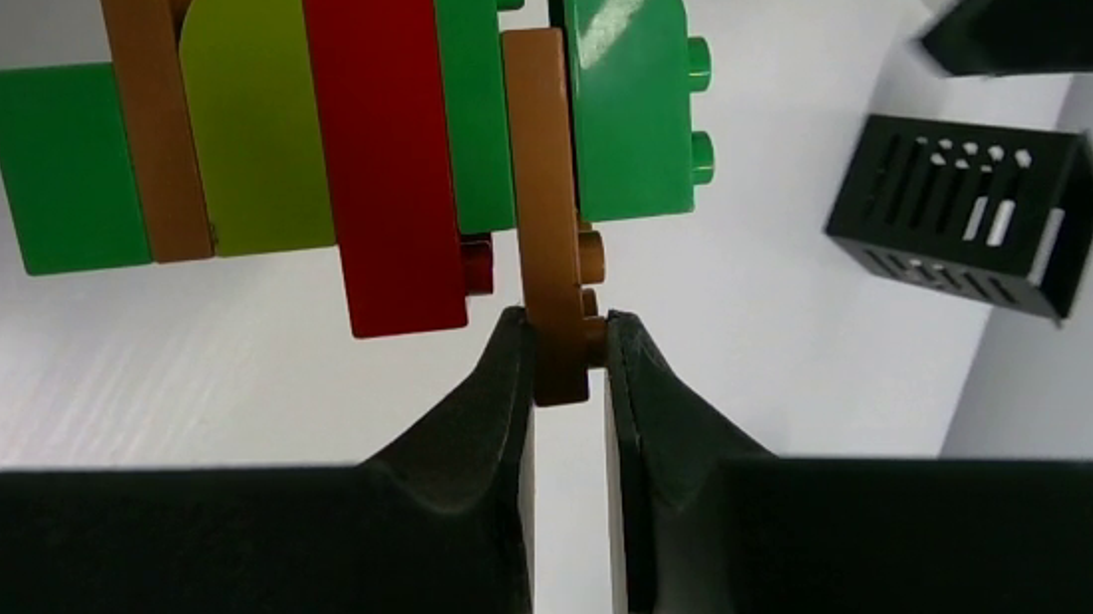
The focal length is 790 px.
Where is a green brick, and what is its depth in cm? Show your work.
Location: (58, 130)
Endpoints: (44, 68), (85, 268)
Apparent span = sqrt((85 - 44)**2 + (268 - 68)**2) = 204 px
Physical span ~ 3.1 cm
Depth = focal length * physical span / apparent span = 790 * 3.1 / 204 = 12.0 cm
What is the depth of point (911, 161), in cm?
40.9
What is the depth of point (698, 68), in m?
0.13
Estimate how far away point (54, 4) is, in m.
0.17
